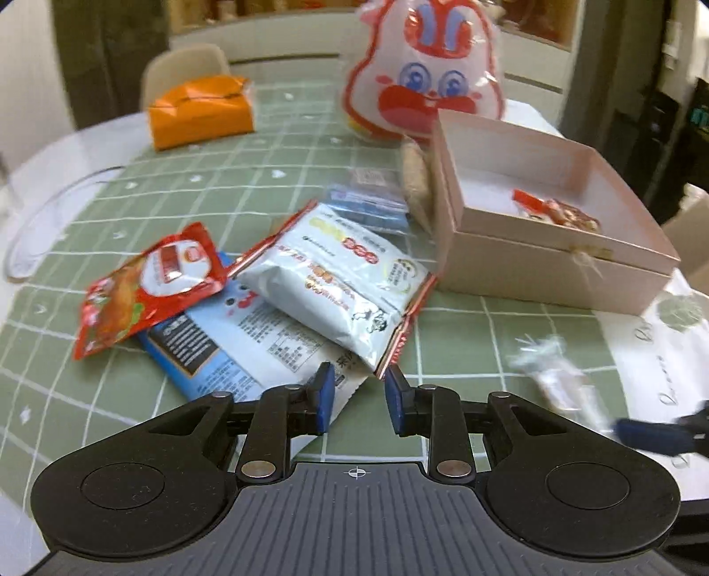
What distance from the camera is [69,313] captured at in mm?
199

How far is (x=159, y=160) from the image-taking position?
0.37 meters

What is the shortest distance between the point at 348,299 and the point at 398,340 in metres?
0.04

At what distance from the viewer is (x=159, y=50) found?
0.99 meters

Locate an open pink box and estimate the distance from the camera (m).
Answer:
[554, 257], 0.183 m

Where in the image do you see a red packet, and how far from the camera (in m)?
(151,288), 0.195 m

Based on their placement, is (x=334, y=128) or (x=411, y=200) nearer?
(x=411, y=200)

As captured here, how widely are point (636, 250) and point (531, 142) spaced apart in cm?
19.1

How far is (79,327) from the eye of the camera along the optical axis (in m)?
0.18

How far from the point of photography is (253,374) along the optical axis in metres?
0.16

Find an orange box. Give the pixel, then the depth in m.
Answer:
(202, 111), 0.369 m

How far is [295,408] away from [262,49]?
4.629 feet

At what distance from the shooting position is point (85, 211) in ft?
0.97

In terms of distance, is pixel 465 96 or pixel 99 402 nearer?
pixel 99 402

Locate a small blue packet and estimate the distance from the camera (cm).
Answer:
(372, 204), 24.3 cm

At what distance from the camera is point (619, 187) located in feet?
0.81

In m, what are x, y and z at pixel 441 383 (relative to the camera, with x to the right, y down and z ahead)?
(0.048, 0.050, 0.177)

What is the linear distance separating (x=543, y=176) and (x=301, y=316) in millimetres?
327

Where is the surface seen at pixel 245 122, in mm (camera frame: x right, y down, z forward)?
(-151, -236, 398)

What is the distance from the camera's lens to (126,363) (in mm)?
176

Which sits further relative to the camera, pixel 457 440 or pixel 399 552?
pixel 457 440
